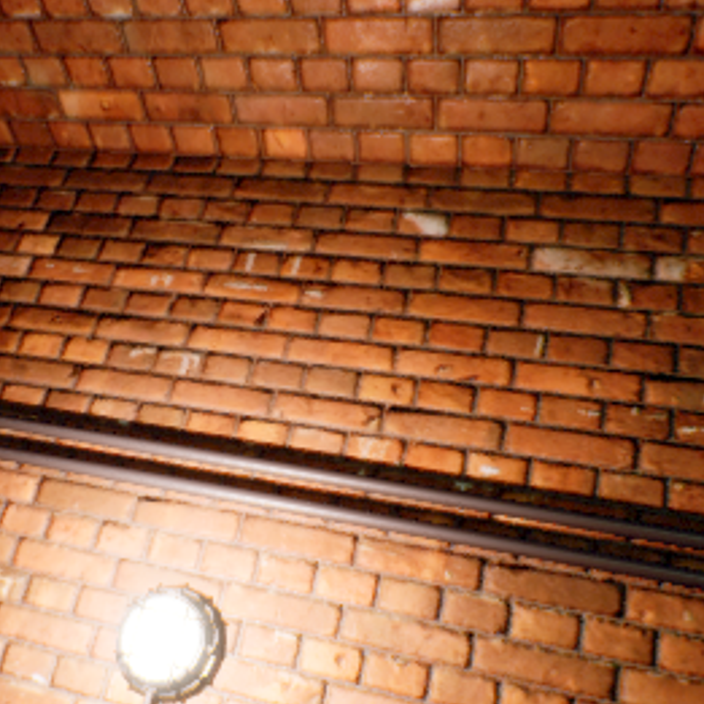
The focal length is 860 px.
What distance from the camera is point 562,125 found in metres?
2.54

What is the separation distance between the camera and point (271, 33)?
2.49m

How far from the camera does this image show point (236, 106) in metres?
2.70

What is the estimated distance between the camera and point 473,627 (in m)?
2.07

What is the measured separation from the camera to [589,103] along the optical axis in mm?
2473

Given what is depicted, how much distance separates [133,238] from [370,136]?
0.82 m

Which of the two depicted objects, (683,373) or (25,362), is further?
(25,362)

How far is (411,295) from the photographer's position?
2523 millimetres

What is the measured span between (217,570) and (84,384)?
728mm

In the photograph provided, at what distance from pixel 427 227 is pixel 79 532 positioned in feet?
4.40

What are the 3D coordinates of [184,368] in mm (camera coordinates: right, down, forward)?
(-503, 51, 2504)

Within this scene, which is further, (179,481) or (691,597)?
(179,481)

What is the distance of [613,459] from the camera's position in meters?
2.23

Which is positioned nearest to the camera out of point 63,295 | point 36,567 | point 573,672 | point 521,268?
point 573,672

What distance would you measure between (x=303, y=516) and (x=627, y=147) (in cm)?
137

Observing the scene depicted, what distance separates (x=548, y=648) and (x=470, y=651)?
0.17m

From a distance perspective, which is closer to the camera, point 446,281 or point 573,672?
point 573,672

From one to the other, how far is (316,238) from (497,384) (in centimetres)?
72

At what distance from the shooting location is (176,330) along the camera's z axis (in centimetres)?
257

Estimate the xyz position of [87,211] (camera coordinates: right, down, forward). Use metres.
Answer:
(-0.90, -0.47, 2.84)

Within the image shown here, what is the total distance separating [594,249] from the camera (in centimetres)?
252

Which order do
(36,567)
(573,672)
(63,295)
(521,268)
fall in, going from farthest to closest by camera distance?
(63,295), (521,268), (36,567), (573,672)

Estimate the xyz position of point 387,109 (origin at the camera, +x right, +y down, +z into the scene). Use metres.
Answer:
(0.09, -0.71, 2.61)
